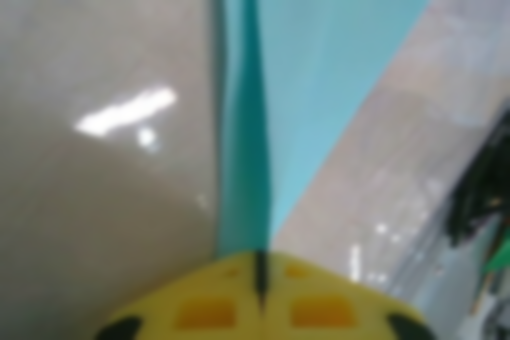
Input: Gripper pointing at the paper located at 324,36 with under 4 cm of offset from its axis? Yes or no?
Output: no
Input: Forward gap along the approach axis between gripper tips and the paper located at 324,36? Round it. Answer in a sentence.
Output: The paper located at 324,36 lies ahead of the gripper tips, along the gripper axis, by 3 cm.
